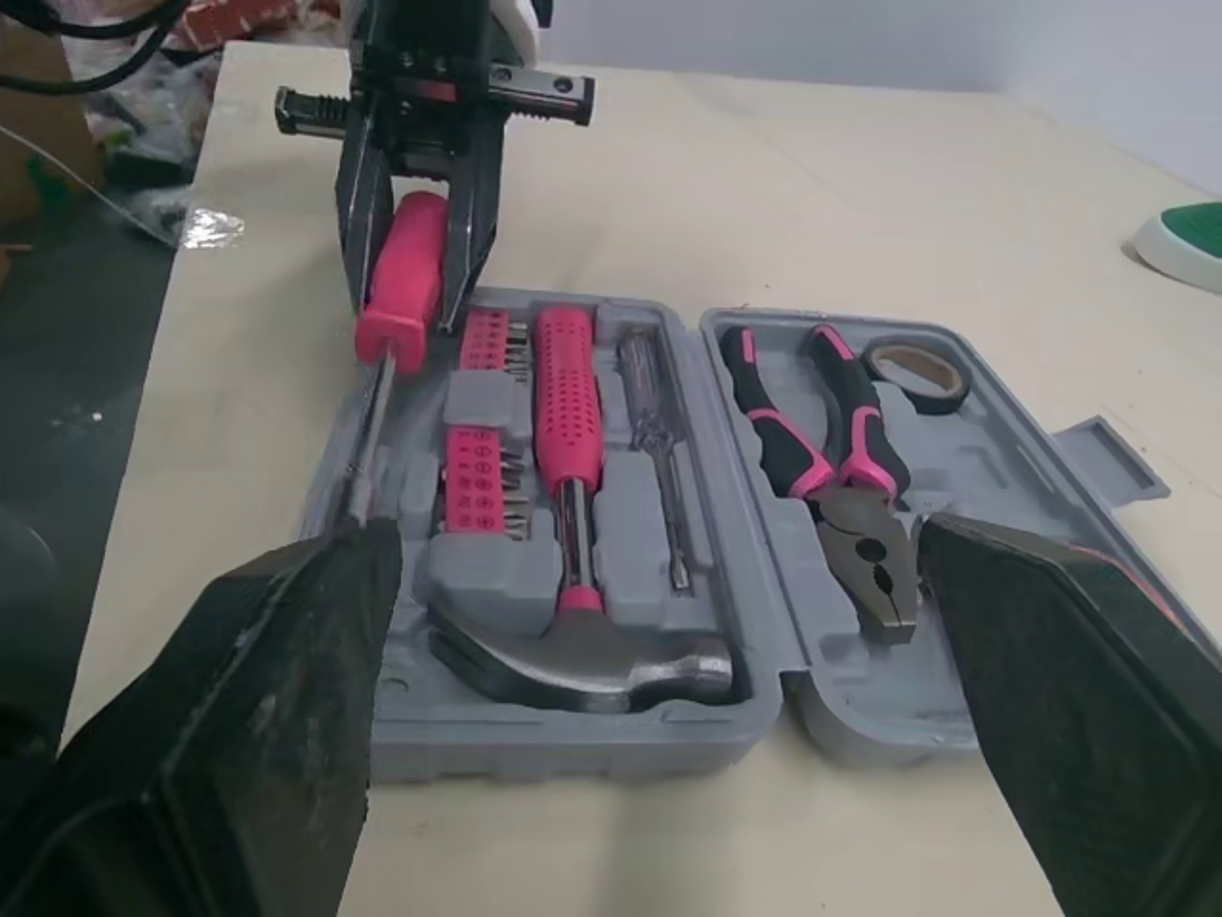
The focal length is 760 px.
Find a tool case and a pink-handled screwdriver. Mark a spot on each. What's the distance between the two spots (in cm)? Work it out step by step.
Tool case: at (875, 705), depth ≈ 19.2 cm
Pink-handled screwdriver: at (566, 411), depth ≈ 25.1 cm
Difference in the image plane ≈ 11.3 cm
Depth difference = 25.1 - 19.2 = 5.9 cm
Total distance = √(difference in the image plane² + depth difference²) = √(11.3² + 5.9²) = 12.7 cm
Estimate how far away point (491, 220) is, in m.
0.25
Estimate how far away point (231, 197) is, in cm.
39.1
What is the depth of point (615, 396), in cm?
27.8
